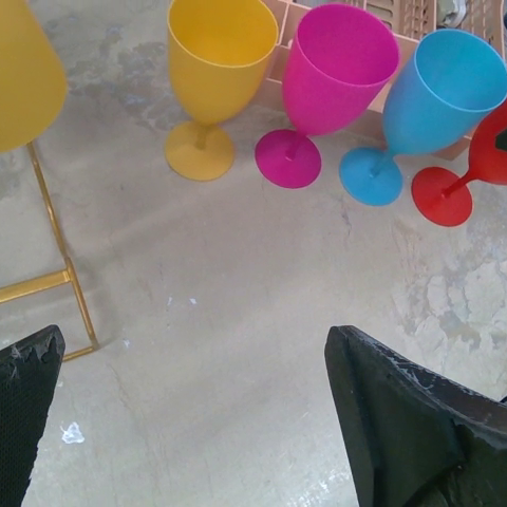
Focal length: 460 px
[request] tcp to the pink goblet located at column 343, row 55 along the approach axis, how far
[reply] 308 mm.
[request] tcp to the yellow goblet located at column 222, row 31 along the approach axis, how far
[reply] 307 mm.
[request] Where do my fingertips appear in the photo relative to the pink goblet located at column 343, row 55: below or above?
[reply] Below.
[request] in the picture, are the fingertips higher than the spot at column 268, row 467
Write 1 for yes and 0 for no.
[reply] 1.
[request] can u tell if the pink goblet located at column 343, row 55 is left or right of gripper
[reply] Right.
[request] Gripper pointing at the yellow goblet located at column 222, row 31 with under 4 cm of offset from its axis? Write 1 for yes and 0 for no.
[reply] 1
